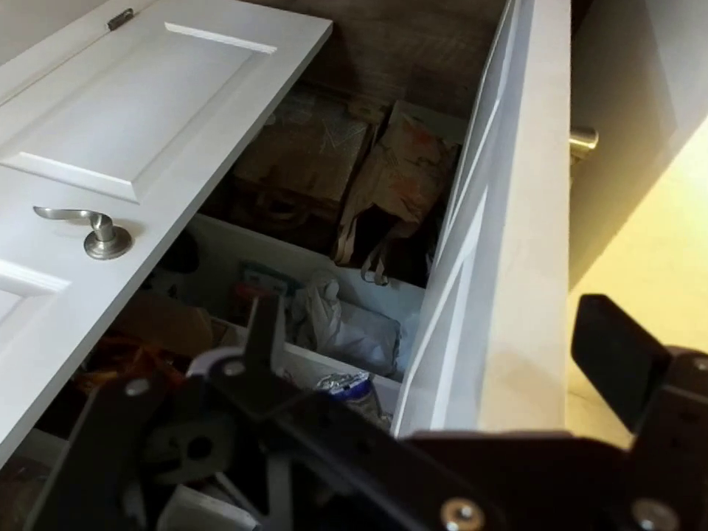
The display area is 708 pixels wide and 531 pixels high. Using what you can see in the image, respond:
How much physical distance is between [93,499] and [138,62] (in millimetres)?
1355

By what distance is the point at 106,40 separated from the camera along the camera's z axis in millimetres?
1296

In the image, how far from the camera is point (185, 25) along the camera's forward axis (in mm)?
1402

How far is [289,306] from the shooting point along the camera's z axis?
1.502 m

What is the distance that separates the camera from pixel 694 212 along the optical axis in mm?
552

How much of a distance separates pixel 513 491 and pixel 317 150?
1545mm

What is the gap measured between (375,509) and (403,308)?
1.365m

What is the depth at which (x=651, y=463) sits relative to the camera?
0.273 feet

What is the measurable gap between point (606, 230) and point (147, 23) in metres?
1.270

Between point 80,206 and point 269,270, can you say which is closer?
point 80,206

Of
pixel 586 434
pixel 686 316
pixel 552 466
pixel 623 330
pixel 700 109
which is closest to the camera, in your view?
pixel 552 466

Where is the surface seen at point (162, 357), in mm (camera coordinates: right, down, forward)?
(-383, 184, 1066)

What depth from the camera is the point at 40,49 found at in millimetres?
1209

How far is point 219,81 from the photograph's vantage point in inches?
48.68

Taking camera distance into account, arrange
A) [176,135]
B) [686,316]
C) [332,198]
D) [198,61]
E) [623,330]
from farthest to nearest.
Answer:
[332,198] > [198,61] > [176,135] > [686,316] > [623,330]

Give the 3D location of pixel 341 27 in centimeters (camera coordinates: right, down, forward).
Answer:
(-3.5, -65.9, 150.0)

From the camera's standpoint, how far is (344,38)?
1521 mm

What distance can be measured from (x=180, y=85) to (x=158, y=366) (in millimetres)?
624

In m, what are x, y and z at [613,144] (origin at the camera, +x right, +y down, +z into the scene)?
(0.335, -0.157, 0.715)

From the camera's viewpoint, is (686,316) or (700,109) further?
(686,316)

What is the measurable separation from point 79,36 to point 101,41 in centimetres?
5.2

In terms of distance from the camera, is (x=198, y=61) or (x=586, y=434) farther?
(x=198, y=61)

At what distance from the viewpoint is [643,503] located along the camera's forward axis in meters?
0.073
